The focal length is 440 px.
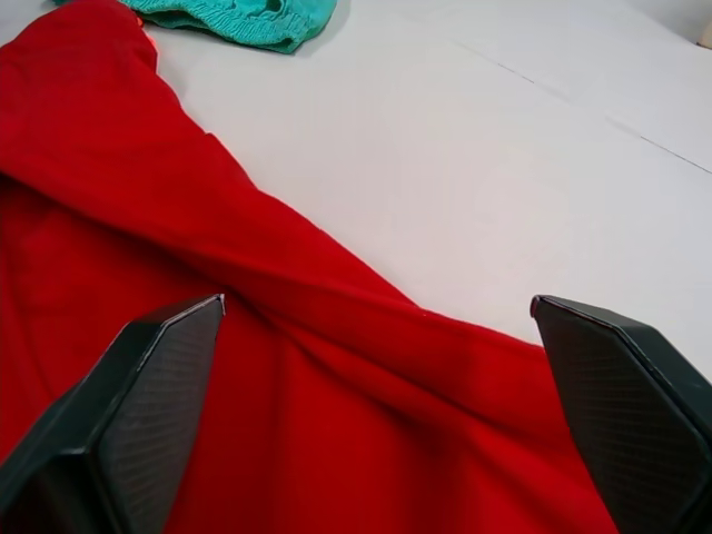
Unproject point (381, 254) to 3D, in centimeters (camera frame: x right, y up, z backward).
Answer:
(1.0, 0.4, -18.4)

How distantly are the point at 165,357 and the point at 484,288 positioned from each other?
0.130m

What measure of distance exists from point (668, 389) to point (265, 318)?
0.410 ft

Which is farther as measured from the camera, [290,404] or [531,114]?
[531,114]

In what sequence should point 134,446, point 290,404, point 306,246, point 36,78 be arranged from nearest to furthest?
point 134,446
point 290,404
point 306,246
point 36,78

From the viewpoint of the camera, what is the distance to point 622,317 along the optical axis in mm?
77

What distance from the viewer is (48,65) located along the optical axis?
243 millimetres

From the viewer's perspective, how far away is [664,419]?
6.0 cm

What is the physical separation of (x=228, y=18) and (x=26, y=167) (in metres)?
0.215

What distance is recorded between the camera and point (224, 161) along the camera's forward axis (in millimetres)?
216

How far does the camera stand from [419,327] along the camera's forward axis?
0.141 metres

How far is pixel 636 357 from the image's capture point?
6.6 cm

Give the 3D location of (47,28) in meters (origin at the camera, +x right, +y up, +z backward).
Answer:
(-0.189, 0.143, -0.263)

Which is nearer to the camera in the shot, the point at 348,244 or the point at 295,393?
the point at 295,393

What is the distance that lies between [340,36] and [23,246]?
0.287m

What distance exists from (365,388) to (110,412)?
3.61 inches

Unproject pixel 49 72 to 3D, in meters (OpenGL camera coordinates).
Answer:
(-0.171, 0.106, -0.240)

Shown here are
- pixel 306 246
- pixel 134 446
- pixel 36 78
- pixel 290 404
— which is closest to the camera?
pixel 134 446

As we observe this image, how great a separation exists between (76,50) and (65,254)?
0.149 m

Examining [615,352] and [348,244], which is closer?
[615,352]

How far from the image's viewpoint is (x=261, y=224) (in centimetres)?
18.5

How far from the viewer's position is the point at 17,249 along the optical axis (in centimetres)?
17.3

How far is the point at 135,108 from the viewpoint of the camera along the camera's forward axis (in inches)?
9.27
